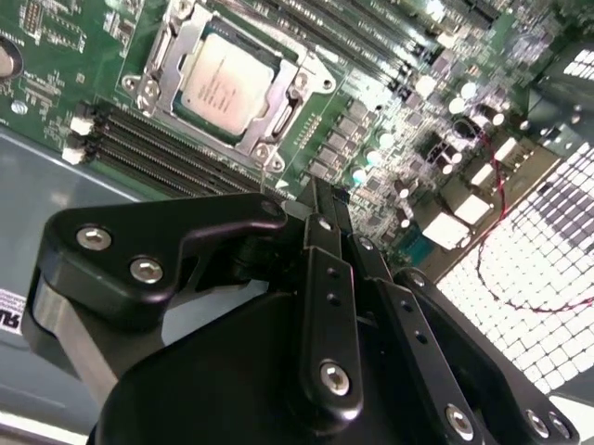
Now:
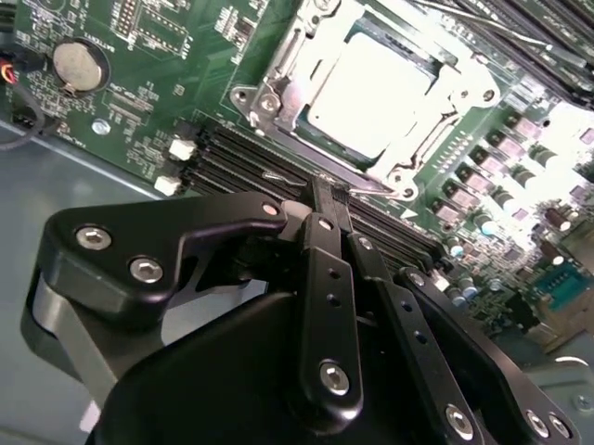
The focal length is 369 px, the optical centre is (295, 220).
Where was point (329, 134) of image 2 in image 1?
[200, 115]
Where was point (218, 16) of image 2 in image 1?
[105, 18]
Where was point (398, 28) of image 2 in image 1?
[242, 30]
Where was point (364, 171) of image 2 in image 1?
[234, 147]
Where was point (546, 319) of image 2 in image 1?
hidden
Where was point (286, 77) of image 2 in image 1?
[160, 68]
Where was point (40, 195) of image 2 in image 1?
out of view
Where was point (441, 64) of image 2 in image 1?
[280, 58]
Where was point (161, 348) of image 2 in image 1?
on the gripper
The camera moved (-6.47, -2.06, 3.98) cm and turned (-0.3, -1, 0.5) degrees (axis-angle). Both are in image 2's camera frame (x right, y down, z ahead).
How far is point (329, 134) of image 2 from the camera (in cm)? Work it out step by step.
Match in image 1: (200, 115)
Lens distortion: small
Without the rotation = (200, 115) rotated by (0.3, 1, -0.5) degrees = (206, 114)
Disparity in x = 206 − 329 = -123 px
Pixels from centre = 206 − 295 = -89 px
Depth = (focal length × move right − pixels from centre × move ahead) / disparity = (369 × (-6.47) − (-89) × 3.98) / (-123) = (-2387.43 − (-354.22)) / (-123) = -2033.21 / (-123) = 16.5 cm
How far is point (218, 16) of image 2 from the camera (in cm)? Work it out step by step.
Match in image 1: (105, 18)
Lens distortion: small
Without the rotation = (105, 18) rotated by (0.3, 1, -0.5) degrees = (111, 19)
Disparity in x = 111 − 218 = -107 px
Pixels from centre = 111 − 295 = -184 px
Depth = (focal length × move right − pixels from centre × move ahead) / disparity = (369 × (-6.47) − (-184) × 3.98) / (-107) = (-2387.43 − (-732.32)) / (-107) = -1655.11 / (-107) = 15.5 cm
